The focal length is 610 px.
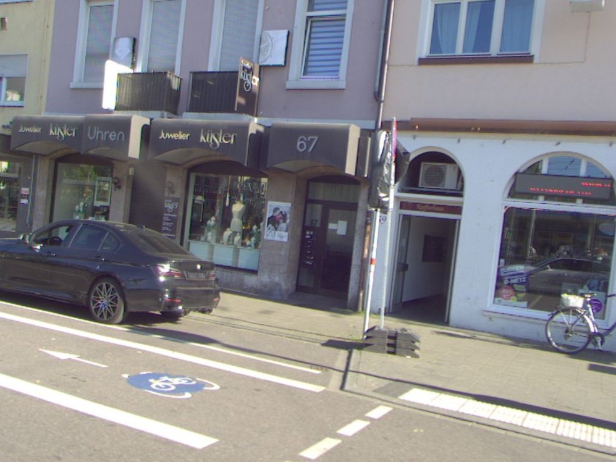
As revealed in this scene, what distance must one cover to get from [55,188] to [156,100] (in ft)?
15.1

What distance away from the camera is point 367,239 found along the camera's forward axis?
12770 mm

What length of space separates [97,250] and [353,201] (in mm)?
6366

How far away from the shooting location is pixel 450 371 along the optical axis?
8200 millimetres

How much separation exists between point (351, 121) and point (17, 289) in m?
7.28

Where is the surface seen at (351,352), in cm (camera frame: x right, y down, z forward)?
(65, 175, 909)

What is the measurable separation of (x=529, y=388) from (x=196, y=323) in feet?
17.2

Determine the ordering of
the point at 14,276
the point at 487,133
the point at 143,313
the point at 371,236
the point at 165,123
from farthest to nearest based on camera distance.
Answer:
the point at 165,123 → the point at 371,236 → the point at 487,133 → the point at 14,276 → the point at 143,313

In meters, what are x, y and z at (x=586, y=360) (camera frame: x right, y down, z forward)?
(4.47, 2.01, 9.92)

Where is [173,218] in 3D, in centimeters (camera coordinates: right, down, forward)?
(-336, -30, 1508)

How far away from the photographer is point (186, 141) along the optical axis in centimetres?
1351

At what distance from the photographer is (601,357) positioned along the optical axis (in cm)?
1035

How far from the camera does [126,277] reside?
8642mm

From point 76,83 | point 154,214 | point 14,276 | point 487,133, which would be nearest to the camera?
point 14,276

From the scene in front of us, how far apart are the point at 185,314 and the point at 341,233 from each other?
225 inches

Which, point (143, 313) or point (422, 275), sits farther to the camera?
point (422, 275)

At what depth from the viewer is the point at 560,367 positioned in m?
9.12

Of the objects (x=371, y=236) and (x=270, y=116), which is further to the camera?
(x=270, y=116)

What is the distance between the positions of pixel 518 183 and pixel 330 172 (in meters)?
3.86

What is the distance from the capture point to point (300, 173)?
13614mm

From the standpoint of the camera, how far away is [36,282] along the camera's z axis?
9.36 m

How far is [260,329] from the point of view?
10.2 metres

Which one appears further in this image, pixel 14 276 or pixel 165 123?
pixel 165 123
